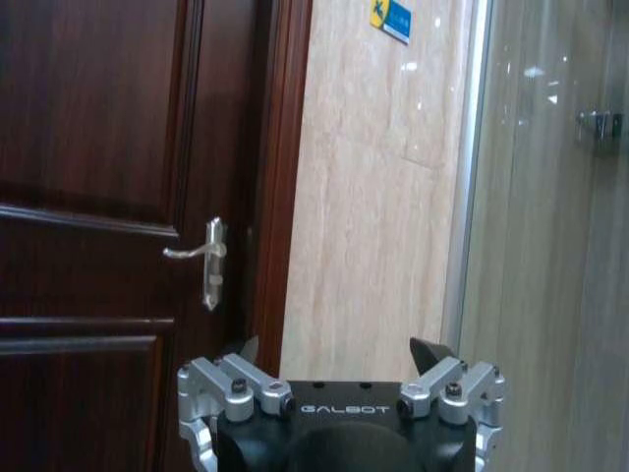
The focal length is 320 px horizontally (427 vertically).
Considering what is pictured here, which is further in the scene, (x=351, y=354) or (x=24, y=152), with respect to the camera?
(x=351, y=354)

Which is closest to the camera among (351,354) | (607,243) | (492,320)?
(351,354)

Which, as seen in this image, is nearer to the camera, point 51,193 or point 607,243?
point 51,193

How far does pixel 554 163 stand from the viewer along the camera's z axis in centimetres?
108.4

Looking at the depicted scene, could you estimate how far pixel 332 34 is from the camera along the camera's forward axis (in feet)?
2.223

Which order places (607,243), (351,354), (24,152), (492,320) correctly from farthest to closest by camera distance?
1. (607,243)
2. (492,320)
3. (351,354)
4. (24,152)

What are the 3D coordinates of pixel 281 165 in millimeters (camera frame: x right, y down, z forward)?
(-74, -108, 610)

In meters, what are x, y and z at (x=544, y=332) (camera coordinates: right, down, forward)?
(0.763, 0.232, 1.091)

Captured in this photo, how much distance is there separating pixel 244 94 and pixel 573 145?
1163 mm

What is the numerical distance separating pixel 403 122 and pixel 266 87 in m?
0.340

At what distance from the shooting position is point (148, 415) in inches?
24.00

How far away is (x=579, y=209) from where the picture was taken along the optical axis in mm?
1196

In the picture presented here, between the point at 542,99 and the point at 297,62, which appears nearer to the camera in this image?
the point at 297,62

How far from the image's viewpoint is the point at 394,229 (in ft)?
2.526

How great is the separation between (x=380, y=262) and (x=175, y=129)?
485 mm

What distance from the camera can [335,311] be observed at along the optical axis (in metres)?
0.697

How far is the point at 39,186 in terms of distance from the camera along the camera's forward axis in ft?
1.727

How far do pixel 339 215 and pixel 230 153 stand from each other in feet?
0.816

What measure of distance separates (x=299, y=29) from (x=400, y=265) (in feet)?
1.484

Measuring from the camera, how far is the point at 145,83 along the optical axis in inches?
23.30

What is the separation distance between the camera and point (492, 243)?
0.914 m

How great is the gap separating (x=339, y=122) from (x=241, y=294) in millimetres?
341

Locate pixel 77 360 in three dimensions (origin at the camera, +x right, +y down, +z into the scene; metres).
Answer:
(-0.425, 0.155, 0.556)
